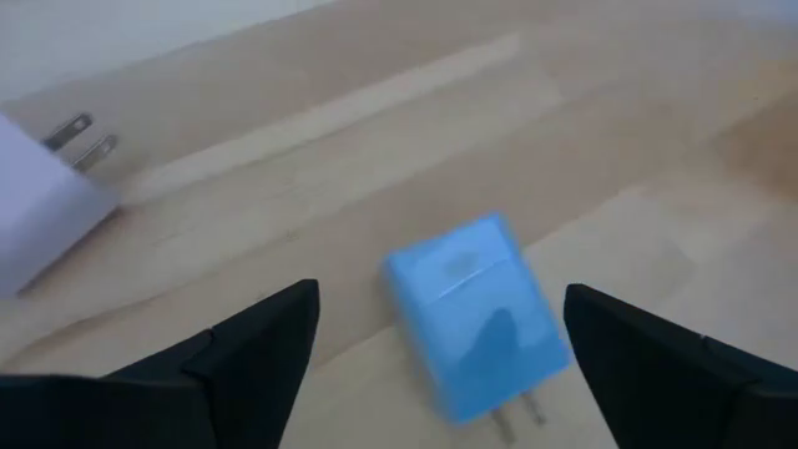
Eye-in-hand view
> If the picture were reflected across its vertical centre line, is the blue block at pixel <471, 303> then to the left or right of the metal prong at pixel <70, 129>?
Left.
> Suppose the photo is turned upside down. Does the blue block at pixel <471, 303> end up nearer the bottom than the metal prong?
No.
> Would the right arm have the shorter reach to the metal prong, if arms stood at the photo's left and right edges?
No.
